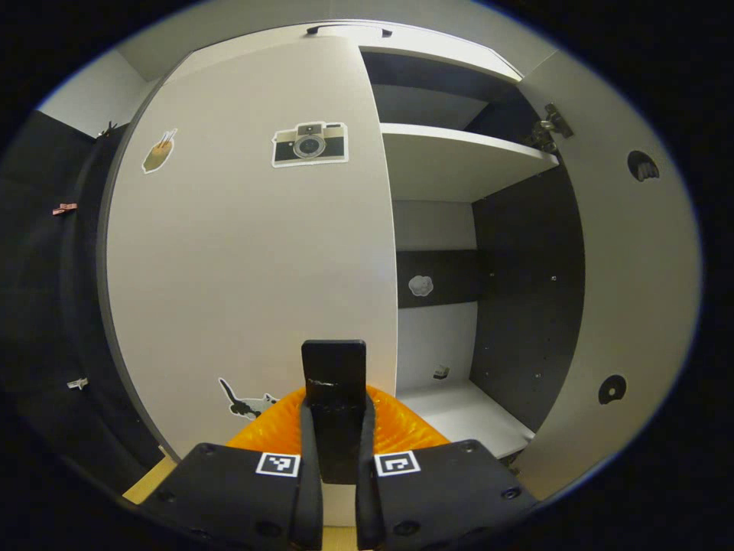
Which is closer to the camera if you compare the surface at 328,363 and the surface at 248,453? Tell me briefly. The surface at 248,453, by the look of it.
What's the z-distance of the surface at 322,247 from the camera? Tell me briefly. 5.8 inches, roughly.
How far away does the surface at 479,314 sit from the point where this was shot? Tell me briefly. 19.1 inches from the camera.
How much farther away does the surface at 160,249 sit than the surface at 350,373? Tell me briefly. 1.1 inches, approximately.
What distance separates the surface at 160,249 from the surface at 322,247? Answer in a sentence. The distance is about 5.0 inches.
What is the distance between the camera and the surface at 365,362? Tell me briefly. Estimated at 4.4 inches.
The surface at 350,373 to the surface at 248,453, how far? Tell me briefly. ~2.5 inches
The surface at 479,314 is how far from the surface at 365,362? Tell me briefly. Close to 17.7 inches.
